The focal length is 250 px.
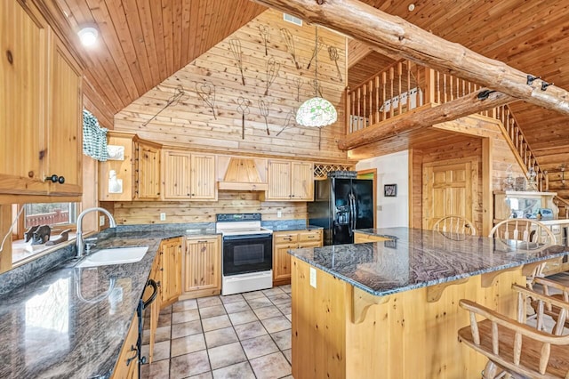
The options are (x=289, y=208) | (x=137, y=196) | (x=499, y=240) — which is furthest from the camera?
(x=289, y=208)

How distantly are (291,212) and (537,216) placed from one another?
4371 mm

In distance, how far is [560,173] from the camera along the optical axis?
5070 millimetres

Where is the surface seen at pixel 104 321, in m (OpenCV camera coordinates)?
(-0.74, 0.54, 1.04)

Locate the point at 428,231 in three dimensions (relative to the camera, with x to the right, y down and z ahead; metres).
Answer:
(1.65, 0.48, 2.92)

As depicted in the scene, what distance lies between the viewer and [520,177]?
4.71 meters

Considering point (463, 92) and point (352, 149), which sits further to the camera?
point (352, 149)

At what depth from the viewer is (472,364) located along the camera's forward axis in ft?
6.22

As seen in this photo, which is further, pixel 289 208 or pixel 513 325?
pixel 289 208

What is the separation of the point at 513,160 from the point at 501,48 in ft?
6.51

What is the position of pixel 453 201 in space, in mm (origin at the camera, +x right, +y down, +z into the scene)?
(3294, 233, 4953)

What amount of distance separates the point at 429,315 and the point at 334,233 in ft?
8.66

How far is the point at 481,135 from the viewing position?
4281 millimetres

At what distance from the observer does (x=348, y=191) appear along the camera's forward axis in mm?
4512

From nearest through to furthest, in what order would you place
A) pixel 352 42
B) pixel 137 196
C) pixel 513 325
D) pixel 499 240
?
pixel 513 325 < pixel 499 240 < pixel 137 196 < pixel 352 42

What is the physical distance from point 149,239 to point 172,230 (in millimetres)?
851

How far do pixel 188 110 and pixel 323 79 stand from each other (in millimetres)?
2691

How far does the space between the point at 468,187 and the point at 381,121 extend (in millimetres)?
2077

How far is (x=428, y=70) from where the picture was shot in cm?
374

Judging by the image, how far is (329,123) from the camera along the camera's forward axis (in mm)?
4039

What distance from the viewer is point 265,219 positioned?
4680 mm

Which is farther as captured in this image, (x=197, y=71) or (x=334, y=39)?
(x=334, y=39)

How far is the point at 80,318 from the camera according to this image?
1.07 m
